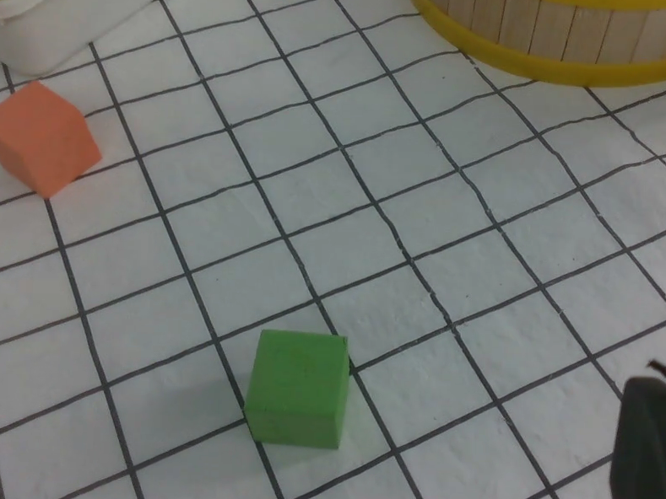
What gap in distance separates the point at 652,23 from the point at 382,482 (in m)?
0.27

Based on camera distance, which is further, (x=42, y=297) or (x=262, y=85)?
(x=262, y=85)

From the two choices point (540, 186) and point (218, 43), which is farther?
point (218, 43)

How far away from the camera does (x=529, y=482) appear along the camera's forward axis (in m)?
0.31

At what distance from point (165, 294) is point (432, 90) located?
0.625ft

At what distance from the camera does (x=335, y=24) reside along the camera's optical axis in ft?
1.53

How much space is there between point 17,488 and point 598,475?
233 mm

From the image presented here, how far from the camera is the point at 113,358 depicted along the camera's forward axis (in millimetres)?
342

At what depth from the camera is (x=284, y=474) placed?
1.020ft

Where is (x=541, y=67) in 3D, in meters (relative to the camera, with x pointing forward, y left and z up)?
(0.428, -0.119, 0.104)

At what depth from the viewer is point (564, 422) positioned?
321 millimetres

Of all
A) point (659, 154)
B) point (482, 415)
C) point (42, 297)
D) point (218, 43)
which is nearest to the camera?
point (482, 415)

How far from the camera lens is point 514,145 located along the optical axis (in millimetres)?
410

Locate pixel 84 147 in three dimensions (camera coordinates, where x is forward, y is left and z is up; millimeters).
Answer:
(394, 125, 52)

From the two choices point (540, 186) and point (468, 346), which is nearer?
point (468, 346)

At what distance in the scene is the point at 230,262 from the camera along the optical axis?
37.0 centimetres

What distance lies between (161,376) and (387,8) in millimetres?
270

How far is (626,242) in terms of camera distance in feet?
1.22

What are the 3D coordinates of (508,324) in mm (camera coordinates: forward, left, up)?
(349, -81, -35)

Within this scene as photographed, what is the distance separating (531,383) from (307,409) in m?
0.10

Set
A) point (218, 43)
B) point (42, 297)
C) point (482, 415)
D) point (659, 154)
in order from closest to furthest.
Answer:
point (482, 415), point (42, 297), point (659, 154), point (218, 43)

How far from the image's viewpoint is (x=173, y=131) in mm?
418

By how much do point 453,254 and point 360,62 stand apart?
14.3 centimetres
